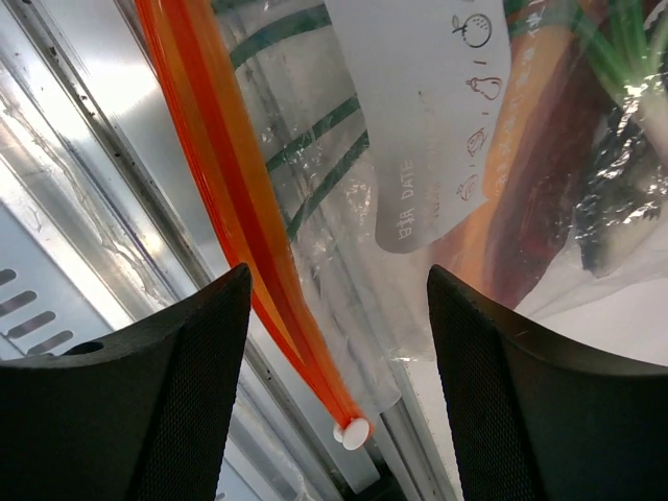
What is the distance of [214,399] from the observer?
110 millimetres

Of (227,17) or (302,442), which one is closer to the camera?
(227,17)

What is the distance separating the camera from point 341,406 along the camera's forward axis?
0.583ft

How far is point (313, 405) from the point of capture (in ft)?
0.790

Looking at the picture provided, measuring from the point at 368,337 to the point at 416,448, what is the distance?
0.387 ft

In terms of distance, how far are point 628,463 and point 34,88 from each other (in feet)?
0.630

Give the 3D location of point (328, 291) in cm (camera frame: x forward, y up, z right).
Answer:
(22.2, -3.5, -0.5)

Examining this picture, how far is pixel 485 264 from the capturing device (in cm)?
25.3

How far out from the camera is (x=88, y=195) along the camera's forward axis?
0.164 metres

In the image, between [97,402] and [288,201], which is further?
[288,201]

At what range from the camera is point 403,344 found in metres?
0.255

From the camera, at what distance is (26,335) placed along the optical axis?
0.560ft

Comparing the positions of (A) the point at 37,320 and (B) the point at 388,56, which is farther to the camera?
(A) the point at 37,320

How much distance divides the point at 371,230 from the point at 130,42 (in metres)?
0.135

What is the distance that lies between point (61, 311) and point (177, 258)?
54mm

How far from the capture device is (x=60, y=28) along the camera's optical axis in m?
0.146

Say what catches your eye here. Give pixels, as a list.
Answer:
- red-orange zipper (224, 198)

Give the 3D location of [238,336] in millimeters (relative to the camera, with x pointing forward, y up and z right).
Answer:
(133, -36, -33)
